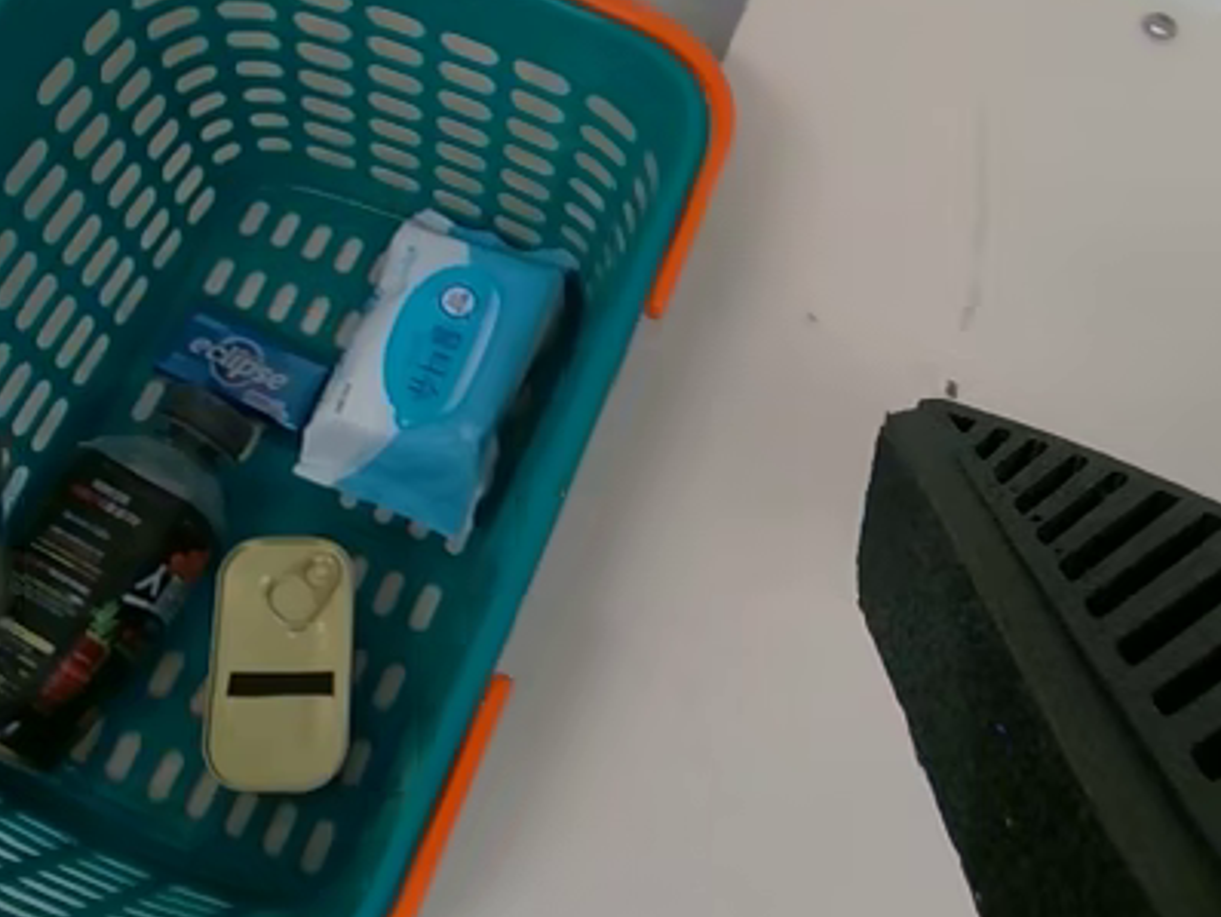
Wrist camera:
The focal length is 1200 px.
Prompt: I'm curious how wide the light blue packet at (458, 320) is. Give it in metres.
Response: roughly 0.075 m

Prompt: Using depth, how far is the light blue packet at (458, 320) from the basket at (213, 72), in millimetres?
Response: roughly 160 mm

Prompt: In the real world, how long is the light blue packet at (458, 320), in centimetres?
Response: roughly 13.6 cm

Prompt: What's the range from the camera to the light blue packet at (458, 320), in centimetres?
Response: roughly 54.2 cm

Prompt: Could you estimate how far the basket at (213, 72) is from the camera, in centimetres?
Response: roughly 54.5 cm

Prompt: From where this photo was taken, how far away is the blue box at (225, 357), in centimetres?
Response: roughly 56.2 cm

